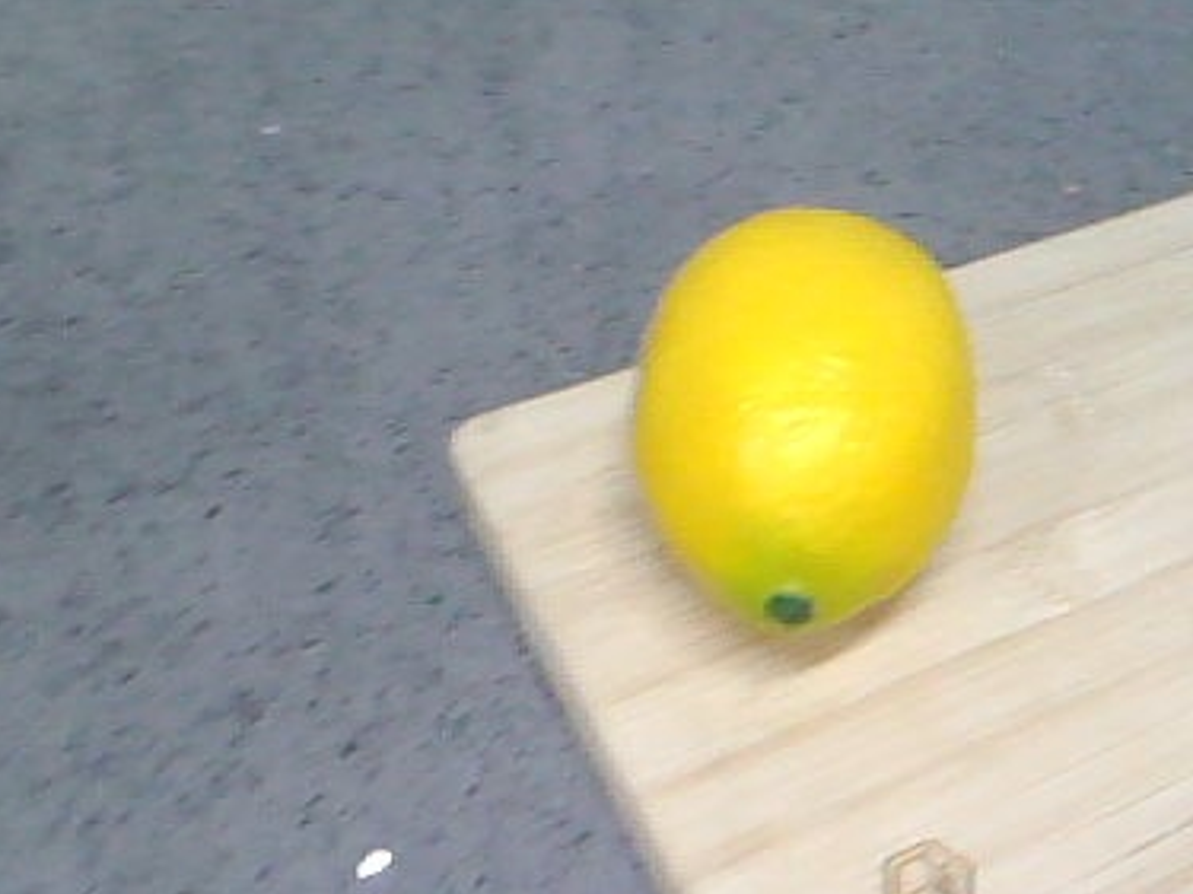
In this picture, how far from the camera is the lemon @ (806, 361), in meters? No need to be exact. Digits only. 0.27
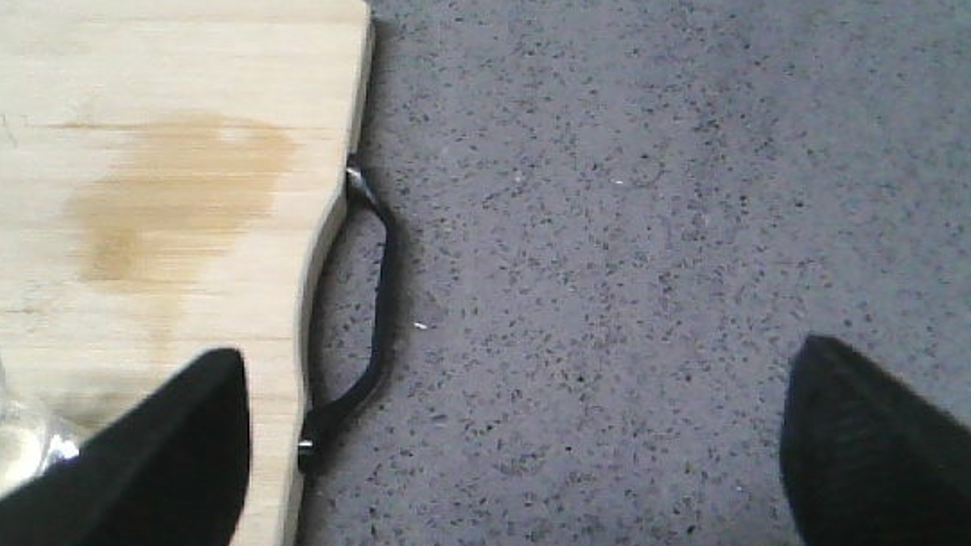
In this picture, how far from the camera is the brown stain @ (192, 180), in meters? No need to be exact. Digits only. 0.31
